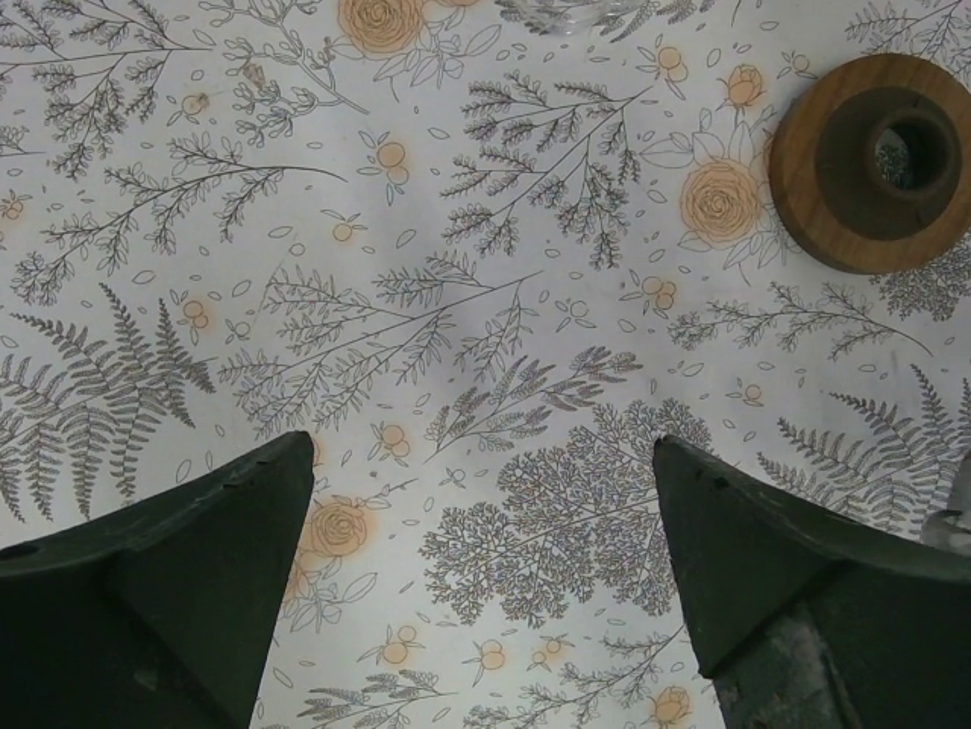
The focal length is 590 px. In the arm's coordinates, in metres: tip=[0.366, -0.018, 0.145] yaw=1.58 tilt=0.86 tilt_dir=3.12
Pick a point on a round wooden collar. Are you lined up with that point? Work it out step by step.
Round wooden collar: pixel (861, 224)
Going straight down, the gripper lands at: (473, 407)
Gap right in the picture ≈ 0.178 m
Gap up in the picture ≈ 0.088 m
Picture right, in the arm's axes = (cos(yaw), sin(yaw)) = (cos(1.58), sin(1.58)) = (-0.009, 1.000)
Picture up, in the arm's axes = (-sin(yaw), cos(yaw)) = (-1.000, -0.009)
Move = gap right × picture right + gap up × picture up = 0.178 × (-0.009, 1.000) + 0.088 × (-1.000, -0.009) = (-0.090, 0.177) m
Goal = tip + move = (0.366, -0.018) + (-0.090, 0.177) = (0.276, 0.159) m
Distance to move = √((-0.090)² + 0.177²) = 0.199 m
Lined up (within 0.02 m)? 0.199 ≥ 0.02, so no
